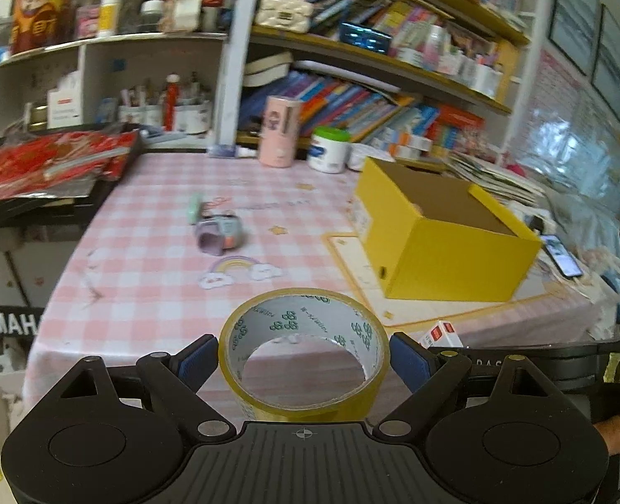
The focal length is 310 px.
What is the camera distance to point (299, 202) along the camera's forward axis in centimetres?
56.6

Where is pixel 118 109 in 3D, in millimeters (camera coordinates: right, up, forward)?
(-568, 432, 729)

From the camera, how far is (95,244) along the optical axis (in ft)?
1.153

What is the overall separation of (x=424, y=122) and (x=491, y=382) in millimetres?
1003

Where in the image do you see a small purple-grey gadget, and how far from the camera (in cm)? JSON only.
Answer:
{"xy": [219, 236], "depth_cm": 37.3}

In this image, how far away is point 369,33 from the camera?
0.687 m

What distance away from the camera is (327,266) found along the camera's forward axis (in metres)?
0.418

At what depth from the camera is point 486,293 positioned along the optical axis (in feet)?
1.341

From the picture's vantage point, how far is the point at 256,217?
49.1 cm

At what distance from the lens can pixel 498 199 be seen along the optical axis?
31.31 inches

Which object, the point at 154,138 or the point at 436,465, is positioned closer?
the point at 436,465

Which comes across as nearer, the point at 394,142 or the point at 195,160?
the point at 195,160

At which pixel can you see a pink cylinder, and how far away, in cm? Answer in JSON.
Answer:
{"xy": [281, 132], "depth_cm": 65.9}

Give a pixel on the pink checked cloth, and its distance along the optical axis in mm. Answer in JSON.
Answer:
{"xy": [158, 225], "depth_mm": 419}

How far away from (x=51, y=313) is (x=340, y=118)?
83.5 cm

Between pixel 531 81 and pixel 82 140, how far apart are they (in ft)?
4.461

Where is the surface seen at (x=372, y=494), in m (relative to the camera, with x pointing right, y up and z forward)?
(0.011, -0.041, 0.040)

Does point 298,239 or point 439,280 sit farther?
point 298,239

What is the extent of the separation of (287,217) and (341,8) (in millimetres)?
603

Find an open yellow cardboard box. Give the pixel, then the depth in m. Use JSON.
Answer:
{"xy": [445, 242], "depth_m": 0.340}

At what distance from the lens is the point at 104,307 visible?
27.4cm
